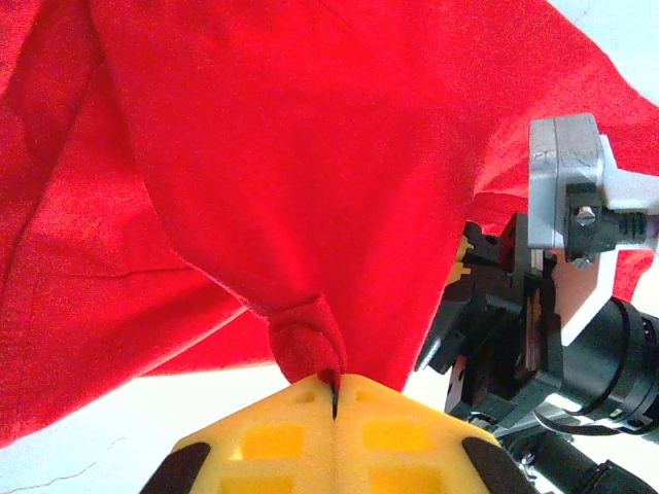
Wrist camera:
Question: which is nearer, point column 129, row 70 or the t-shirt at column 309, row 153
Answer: point column 129, row 70

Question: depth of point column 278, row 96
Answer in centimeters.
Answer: 17.2

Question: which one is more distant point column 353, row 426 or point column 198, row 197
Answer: point column 198, row 197

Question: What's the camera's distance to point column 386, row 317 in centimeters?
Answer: 14.2

